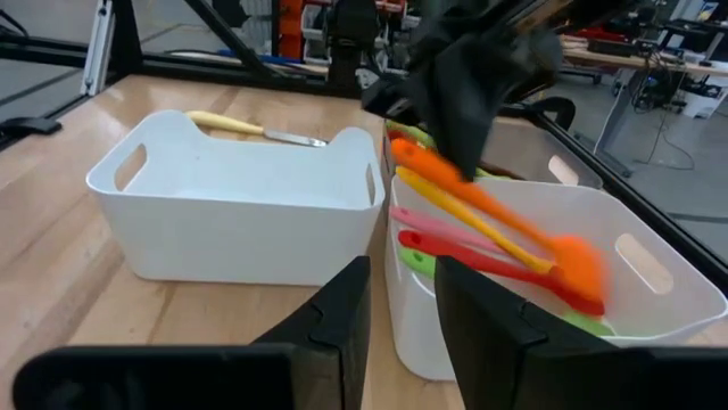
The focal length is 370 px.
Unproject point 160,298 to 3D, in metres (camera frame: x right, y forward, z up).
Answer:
(-0.147, 0.263, -0.066)

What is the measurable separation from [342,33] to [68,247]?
0.487 m

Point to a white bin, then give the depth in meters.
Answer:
(660,308), 0.252 meters

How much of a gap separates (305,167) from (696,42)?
353.0cm

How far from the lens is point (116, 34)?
1.886 ft

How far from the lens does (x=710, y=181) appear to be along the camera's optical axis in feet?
9.077

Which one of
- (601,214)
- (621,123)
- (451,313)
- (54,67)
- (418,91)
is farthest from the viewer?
(621,123)

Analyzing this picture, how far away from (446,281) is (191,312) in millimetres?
225

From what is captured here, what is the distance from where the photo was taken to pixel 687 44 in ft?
8.735

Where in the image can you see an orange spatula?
(501, 216)

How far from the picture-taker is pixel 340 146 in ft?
1.172

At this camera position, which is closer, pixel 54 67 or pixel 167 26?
pixel 54 67

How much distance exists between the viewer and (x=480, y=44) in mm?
207

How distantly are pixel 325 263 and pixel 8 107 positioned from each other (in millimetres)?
2724

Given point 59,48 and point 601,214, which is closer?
point 601,214

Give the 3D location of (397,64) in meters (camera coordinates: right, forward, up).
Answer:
(0.193, 2.229, 0.865)

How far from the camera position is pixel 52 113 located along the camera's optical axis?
0.464m

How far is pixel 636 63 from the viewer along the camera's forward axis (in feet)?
7.511

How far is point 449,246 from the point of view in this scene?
0.230 meters
